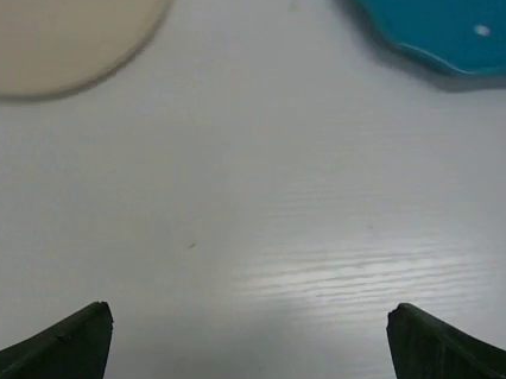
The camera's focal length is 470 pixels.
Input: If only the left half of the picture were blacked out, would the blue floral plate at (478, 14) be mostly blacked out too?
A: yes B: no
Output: B
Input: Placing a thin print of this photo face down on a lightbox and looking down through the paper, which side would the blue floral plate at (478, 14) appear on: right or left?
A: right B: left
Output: B
